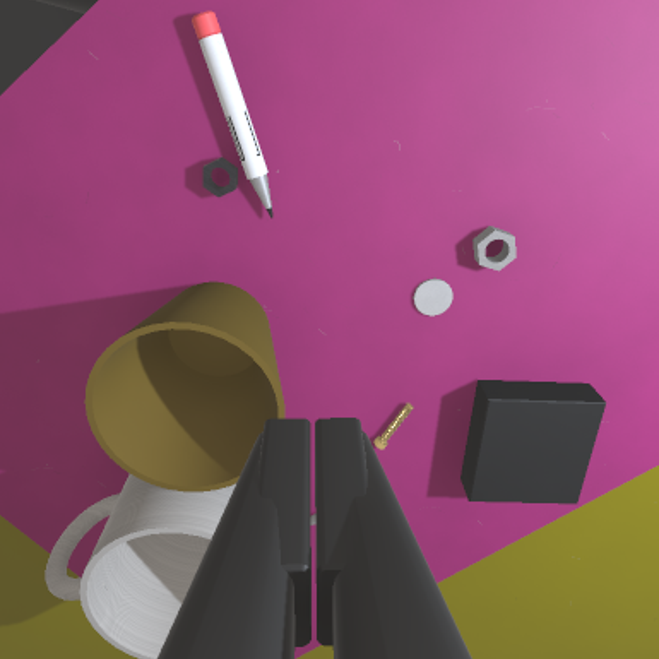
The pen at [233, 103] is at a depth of 263 millimetres.
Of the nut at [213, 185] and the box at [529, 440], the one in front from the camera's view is the nut.
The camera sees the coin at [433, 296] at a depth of 313 millimetres.
